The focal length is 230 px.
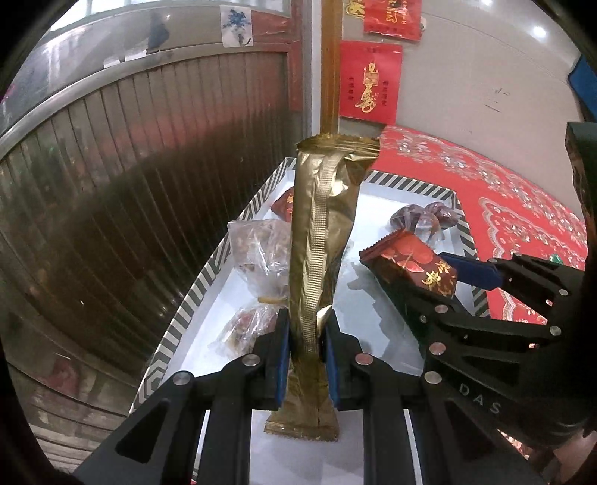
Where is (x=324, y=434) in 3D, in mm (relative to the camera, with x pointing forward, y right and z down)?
(98, 11, 98)

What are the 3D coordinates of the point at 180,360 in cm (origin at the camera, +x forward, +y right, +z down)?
(13.8, -9.1, 7.7)

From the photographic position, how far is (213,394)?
0.062m

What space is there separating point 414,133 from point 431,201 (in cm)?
38.5

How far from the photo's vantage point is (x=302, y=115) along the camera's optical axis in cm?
54.6

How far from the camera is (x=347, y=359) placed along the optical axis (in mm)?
79

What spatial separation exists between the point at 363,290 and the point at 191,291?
13.7 centimetres

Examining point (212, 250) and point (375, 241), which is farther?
point (212, 250)

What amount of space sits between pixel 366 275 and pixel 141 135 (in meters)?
0.307

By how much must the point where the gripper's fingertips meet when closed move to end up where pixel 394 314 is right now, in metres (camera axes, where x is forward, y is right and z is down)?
(0.042, 0.075, 0.013)

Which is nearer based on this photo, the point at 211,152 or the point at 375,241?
the point at 375,241

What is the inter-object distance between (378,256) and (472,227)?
219 millimetres

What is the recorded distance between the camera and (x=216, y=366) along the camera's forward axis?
144mm

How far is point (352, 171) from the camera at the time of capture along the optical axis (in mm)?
98

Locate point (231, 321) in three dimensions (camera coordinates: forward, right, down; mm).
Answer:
(136, -46, 41)

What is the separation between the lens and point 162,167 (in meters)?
0.252

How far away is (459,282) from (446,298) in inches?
4.42

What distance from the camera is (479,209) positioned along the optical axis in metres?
0.281

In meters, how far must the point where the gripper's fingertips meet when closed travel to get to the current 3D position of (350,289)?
0.072

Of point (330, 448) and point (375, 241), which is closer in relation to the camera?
point (330, 448)

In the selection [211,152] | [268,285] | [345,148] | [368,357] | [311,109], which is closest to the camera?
[368,357]

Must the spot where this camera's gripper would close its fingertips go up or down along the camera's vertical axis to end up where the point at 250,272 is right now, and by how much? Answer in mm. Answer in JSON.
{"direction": "up", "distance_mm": 25}

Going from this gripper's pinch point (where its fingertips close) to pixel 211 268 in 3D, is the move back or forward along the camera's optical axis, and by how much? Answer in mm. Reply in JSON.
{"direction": "forward", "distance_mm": 36}

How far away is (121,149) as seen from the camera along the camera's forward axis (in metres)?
0.182

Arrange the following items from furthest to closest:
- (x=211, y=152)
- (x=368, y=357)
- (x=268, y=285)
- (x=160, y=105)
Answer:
(x=211, y=152), (x=160, y=105), (x=268, y=285), (x=368, y=357)

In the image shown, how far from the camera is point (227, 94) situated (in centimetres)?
29.3

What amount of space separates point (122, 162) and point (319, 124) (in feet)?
1.752
